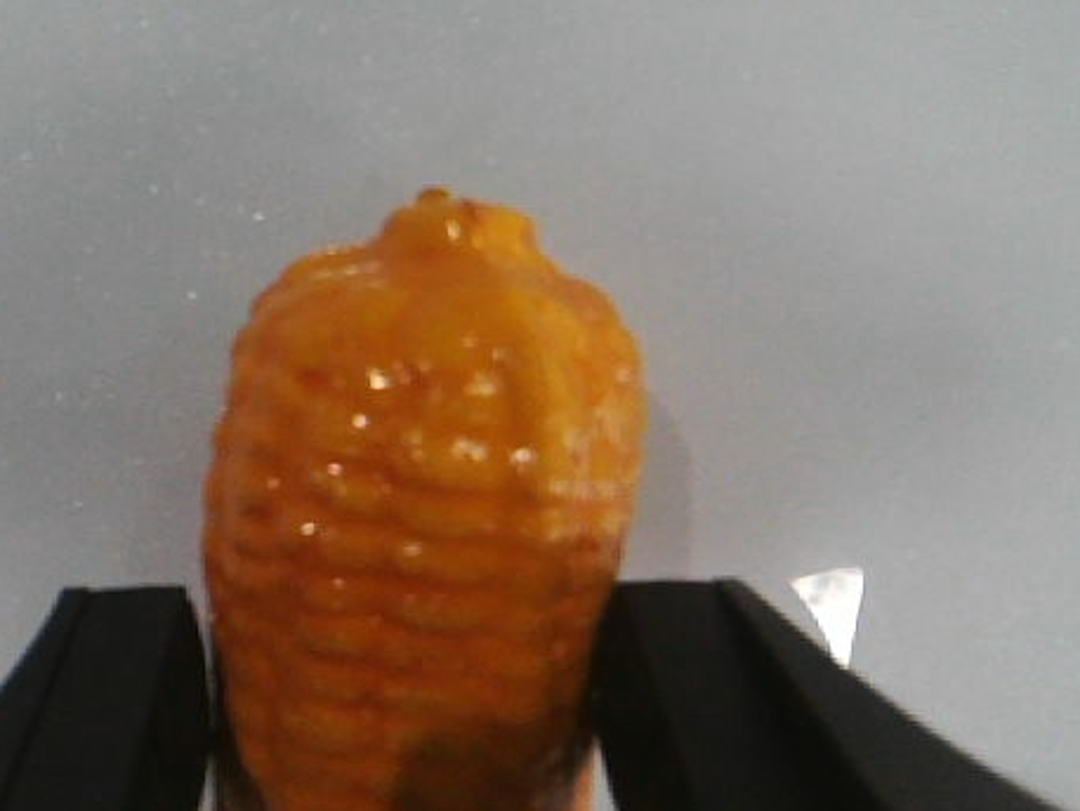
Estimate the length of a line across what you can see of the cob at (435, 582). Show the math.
Real span ≈ 3.7 cm
Endpoints: (203, 553), (603, 604)
Apparent span = √((603 - 203)² + (604 - 553)²) = 403 px
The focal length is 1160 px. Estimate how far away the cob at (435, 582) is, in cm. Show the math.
Depth = focal length × real span / apparent span = 1160 × 3.7 / 403 = 10.7 cm
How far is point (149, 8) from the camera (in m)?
0.148
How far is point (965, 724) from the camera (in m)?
0.148
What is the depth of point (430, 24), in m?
0.145
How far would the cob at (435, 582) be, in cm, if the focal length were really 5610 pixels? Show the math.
Depth = focal length × real span / apparent span = 5610 × 3.7 / 403 = 51.5 cm
